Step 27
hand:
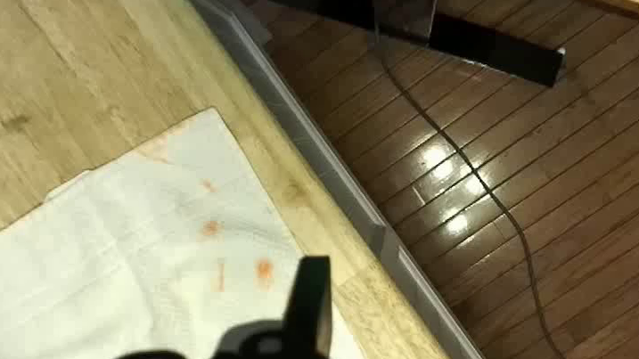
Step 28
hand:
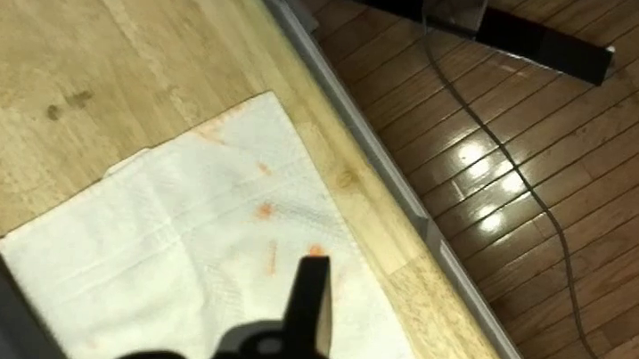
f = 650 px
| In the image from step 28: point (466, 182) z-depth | 1.41 metres |
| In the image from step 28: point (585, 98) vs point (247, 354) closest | point (247, 354) |
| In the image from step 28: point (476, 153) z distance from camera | 1.40 metres |
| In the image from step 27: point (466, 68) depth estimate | 1.39 metres |
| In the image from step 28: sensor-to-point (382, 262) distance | 0.54 metres |
